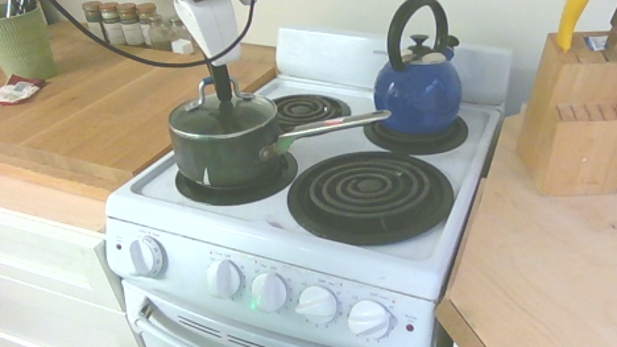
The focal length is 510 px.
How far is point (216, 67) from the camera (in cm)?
69.7
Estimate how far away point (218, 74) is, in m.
0.70
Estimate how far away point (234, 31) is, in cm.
59.8
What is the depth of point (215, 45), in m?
0.60
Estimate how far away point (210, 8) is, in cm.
57.8
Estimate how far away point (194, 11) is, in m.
0.57
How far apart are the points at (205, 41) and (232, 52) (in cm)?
3.4
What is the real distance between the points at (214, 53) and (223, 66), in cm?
10.3
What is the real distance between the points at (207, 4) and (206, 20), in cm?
1.8
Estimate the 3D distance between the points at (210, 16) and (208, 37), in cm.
2.3
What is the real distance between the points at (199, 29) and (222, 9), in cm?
3.4
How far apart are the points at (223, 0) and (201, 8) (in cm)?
2.7
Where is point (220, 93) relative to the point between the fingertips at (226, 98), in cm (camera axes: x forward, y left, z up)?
-1.9, 0.2, 0.4
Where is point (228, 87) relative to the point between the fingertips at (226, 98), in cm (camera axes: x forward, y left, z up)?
-1.8, -0.9, 1.2
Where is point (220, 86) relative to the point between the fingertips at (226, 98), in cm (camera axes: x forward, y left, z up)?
-2.6, 0.0, 1.2
